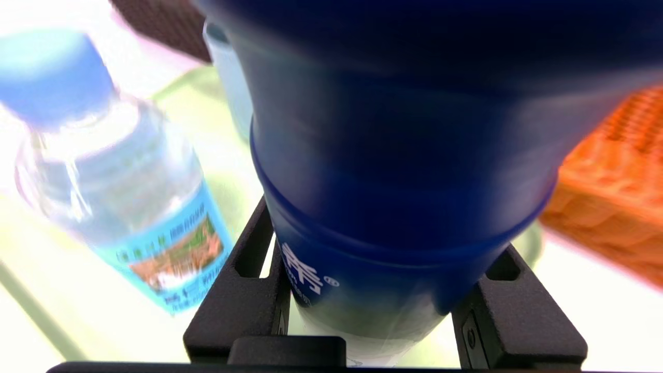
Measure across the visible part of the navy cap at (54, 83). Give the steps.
True span ~ 3.2 cm
Edges: (45, 29), (62, 124)
Span in pixels = sqrt((62 - 45)**2 + (124 - 29)**2) = 97 px
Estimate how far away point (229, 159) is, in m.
0.312
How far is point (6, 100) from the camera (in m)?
0.098
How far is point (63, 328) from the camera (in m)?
0.216
